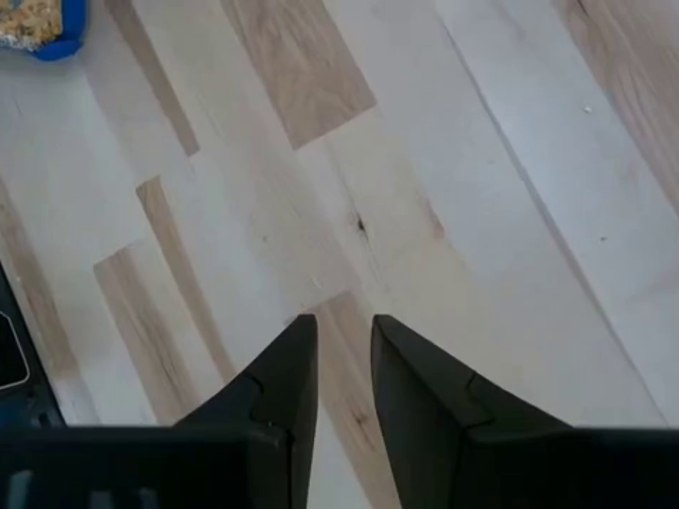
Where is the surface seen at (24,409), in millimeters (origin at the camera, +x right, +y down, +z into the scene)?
(-174, 86, 237)

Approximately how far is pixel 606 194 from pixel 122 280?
0.239m

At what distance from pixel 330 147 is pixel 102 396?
18.4 cm

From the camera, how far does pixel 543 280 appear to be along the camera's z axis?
0.682 feet

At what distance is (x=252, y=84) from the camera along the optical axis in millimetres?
229

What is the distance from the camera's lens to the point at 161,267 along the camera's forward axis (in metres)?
0.236

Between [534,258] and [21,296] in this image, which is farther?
[21,296]

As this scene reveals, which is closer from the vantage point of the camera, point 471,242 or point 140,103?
point 471,242

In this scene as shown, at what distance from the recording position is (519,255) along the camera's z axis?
0.210m

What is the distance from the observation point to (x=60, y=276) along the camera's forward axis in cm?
24.5

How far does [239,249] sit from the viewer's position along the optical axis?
0.230 metres

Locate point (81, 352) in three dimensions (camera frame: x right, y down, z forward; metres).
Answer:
(-0.145, 0.055, 0.243)

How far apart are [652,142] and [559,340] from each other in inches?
3.66

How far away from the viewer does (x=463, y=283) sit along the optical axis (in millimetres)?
214

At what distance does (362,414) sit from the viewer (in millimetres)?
220

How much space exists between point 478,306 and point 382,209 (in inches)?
2.46

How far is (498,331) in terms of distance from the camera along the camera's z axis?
211 millimetres

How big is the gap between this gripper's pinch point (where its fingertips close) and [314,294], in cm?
11.6

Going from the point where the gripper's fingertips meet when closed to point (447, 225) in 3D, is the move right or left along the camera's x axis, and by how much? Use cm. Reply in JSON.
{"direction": "right", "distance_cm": 4.7}

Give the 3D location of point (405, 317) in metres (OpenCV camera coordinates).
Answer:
(0.031, 0.030, 0.217)

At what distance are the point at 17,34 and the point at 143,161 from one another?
0.086 meters

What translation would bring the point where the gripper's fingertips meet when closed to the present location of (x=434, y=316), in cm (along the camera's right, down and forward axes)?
(4.2, 1.0, 10.6)

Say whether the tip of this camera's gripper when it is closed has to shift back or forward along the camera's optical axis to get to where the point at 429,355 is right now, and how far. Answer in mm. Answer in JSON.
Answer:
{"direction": "back", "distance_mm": 27}
